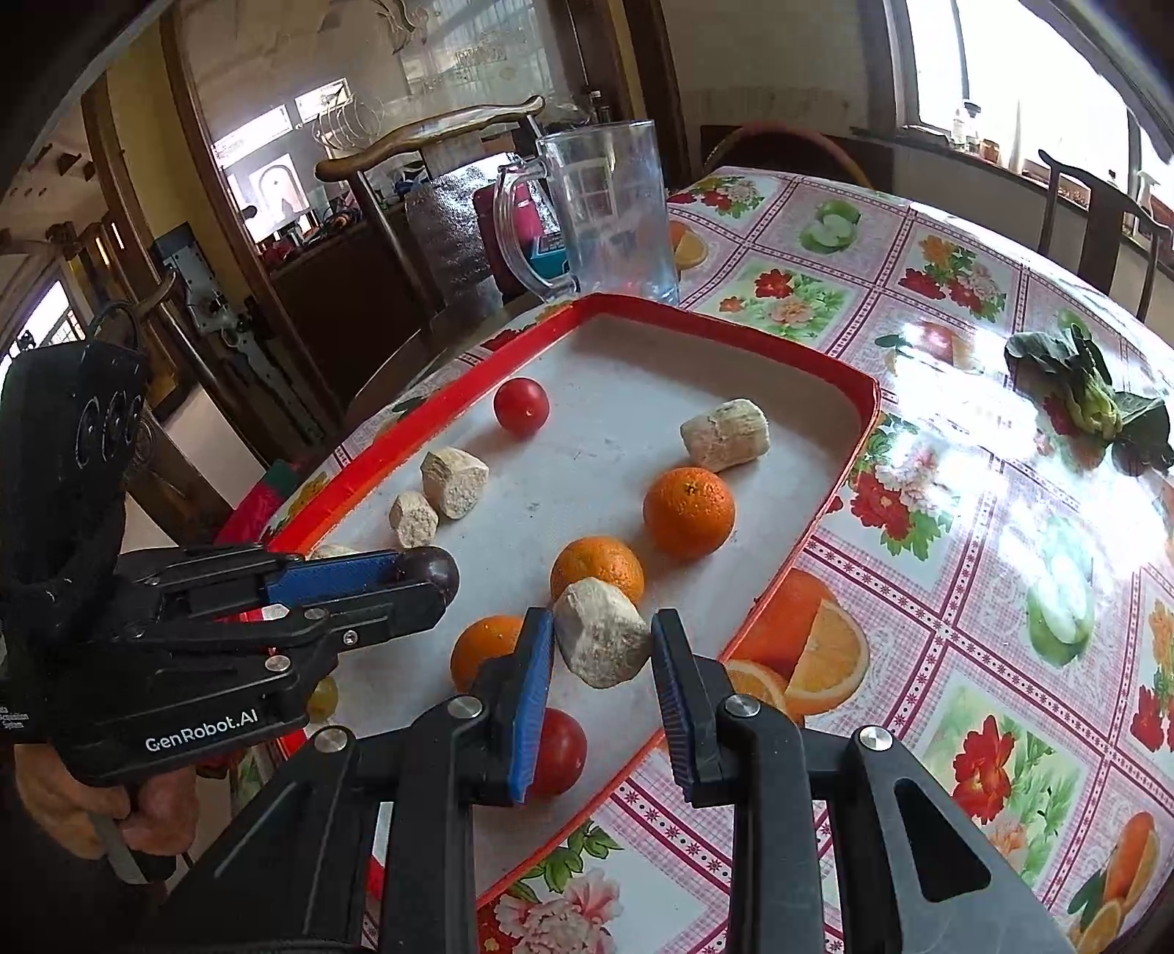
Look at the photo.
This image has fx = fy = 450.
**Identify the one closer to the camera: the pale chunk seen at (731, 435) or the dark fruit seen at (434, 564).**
the dark fruit

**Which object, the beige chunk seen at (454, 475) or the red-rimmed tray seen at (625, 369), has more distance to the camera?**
the red-rimmed tray

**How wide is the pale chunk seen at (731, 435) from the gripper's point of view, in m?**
0.027m

